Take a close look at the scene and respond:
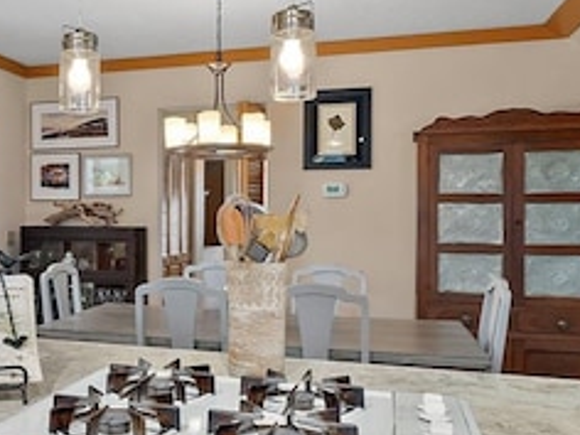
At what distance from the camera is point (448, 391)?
1.51m

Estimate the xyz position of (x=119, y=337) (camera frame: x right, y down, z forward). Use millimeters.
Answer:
(-748, 523, 2849)

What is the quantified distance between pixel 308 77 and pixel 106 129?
298 cm

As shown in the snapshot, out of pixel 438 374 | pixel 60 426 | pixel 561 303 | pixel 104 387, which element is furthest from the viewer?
pixel 561 303

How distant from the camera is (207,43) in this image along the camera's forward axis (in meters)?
4.45

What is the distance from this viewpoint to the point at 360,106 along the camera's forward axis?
15.1ft

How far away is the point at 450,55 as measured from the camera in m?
4.54

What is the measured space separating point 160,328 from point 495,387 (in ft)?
5.78

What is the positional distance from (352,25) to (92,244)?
2.29 m

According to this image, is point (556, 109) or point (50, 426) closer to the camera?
point (50, 426)

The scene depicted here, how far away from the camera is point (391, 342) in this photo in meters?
2.92

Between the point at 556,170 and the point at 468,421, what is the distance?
329 centimetres

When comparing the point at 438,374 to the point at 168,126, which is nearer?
the point at 438,374

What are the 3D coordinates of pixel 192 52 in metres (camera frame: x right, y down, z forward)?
(-0.70, -1.14, 4.68)

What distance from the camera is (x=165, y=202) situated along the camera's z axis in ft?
15.6

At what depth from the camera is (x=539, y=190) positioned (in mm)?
4286

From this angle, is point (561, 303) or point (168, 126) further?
point (561, 303)

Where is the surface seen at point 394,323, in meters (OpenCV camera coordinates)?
(0.46, 0.51, 3.45)

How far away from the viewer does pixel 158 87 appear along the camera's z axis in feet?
15.7

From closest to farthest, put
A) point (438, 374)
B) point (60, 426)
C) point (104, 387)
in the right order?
point (60, 426)
point (104, 387)
point (438, 374)

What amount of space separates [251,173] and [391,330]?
183cm

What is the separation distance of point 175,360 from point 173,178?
10.7 feet

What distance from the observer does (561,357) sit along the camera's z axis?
4.31 metres
